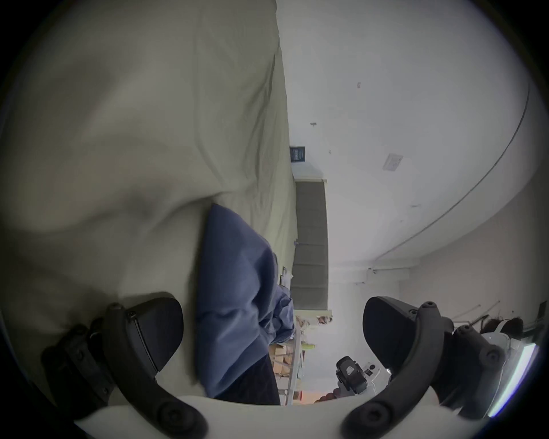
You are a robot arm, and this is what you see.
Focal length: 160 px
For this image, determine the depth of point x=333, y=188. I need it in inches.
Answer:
65.1 in.
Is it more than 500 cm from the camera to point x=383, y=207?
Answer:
No.
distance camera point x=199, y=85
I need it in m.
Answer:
0.074 m.
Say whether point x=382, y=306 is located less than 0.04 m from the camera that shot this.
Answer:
No.
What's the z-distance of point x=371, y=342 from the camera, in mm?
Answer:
61 mm.
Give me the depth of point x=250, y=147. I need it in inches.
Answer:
7.9 in.
